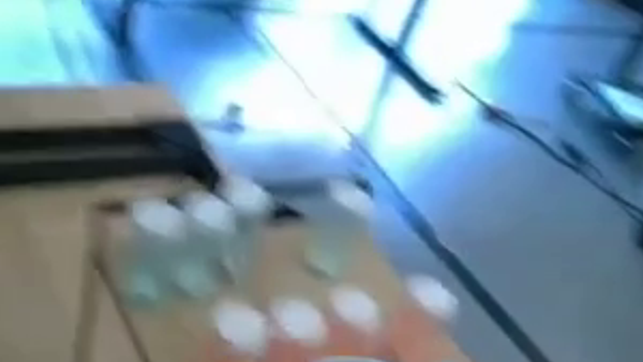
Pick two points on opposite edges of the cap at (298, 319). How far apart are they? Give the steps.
Physical size: about 3.1 cm
Opposite edges: (278, 299), (322, 343)
Apparent size = sqrt((322 - 278)^2 + (343 - 299)^2) = 62 px
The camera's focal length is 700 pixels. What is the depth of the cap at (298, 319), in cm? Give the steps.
Distance from the camera = focal length * physical size / apparent size = 700 * 3.1 / 62 = 35.0 cm
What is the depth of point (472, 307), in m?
2.157
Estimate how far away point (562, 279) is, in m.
2.395
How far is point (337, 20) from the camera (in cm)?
354.5
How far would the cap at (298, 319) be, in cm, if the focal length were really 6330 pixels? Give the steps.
Distance from the camera = focal length * physical size / apparent size = 6330 * 3.1 / 62 = 316.5 cm
